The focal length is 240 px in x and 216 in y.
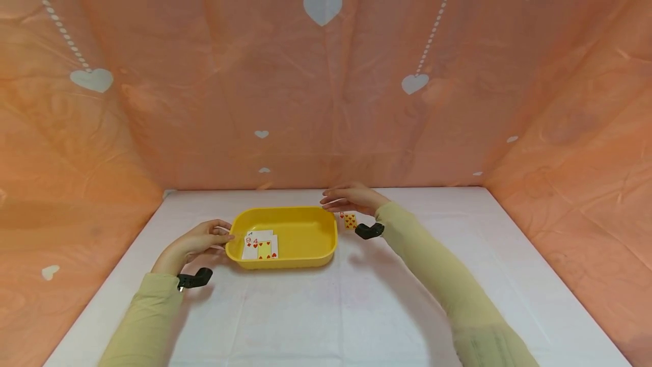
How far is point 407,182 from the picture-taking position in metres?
0.761

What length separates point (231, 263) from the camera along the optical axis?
1.814 feet

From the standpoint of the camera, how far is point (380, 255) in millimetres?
594

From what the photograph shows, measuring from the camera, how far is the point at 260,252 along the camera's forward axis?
0.579 metres

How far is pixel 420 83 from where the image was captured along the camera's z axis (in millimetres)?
504

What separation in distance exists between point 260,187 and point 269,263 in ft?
0.941

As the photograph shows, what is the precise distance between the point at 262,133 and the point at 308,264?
0.351 m

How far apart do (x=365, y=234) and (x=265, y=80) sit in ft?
1.256

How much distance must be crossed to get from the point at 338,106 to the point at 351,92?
4.2cm

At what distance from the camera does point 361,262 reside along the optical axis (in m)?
0.572

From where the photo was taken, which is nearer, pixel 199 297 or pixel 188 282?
pixel 188 282

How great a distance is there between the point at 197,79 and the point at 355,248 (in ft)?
1.734

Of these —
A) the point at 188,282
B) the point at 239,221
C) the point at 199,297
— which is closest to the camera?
the point at 188,282

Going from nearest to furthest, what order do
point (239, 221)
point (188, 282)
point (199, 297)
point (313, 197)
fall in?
point (188, 282), point (199, 297), point (239, 221), point (313, 197)

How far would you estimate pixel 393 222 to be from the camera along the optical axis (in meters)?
0.444

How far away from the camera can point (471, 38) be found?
0.423 m

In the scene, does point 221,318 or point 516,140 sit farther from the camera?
point 516,140

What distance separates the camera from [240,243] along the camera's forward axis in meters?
0.590

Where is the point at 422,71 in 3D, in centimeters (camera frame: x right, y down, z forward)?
(18.6, -24.9, 48.4)

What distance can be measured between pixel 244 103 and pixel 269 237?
353mm

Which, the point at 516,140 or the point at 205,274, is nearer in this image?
the point at 205,274

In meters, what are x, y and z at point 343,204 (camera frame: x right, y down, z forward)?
(0.034, 0.056, 0.561)

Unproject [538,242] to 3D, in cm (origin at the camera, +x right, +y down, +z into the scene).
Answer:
(53.2, 17.1, 61.4)
